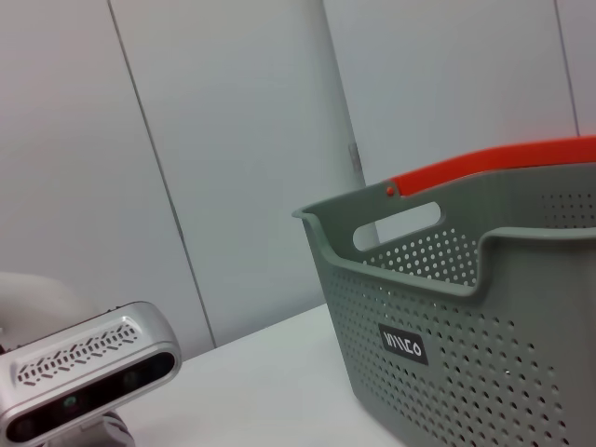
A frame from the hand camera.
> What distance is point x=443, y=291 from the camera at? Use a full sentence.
Point x=443, y=291 is at a depth of 12.9 in.
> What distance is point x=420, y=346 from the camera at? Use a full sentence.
Point x=420, y=346 is at a depth of 15.0 in.
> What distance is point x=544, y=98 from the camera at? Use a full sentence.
Point x=544, y=98 is at a depth of 22.4 in.
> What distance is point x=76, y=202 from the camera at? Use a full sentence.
Point x=76, y=202 is at a depth of 30.7 in.
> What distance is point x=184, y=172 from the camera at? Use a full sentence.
Point x=184, y=172 is at a depth of 32.7 in.
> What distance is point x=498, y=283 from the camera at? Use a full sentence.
Point x=498, y=283 is at a depth of 11.4 in.
